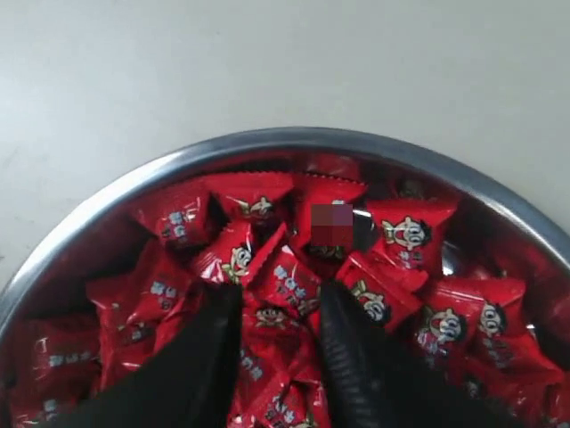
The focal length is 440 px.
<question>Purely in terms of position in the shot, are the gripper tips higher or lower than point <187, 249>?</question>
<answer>The gripper tips are lower in the shot.</answer>
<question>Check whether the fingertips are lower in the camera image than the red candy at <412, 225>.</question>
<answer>Yes.</answer>
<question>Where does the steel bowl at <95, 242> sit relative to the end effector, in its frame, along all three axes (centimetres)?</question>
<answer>The TCP reaches the steel bowl at <95, 242> after a tool-frame translation of 6.6 cm left, 0.1 cm up and 4.1 cm forward.</answer>
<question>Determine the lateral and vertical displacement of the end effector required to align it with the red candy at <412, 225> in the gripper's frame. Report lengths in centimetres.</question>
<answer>For the TCP to aim directly at the red candy at <412, 225>, the required in-plane correction is 4.6 cm right and 0.9 cm up.</answer>
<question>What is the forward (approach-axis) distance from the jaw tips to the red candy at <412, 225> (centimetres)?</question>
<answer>Depth-wise, along the approach, the red candy at <412, 225> lies in front of the fingers by 3.7 cm.</answer>
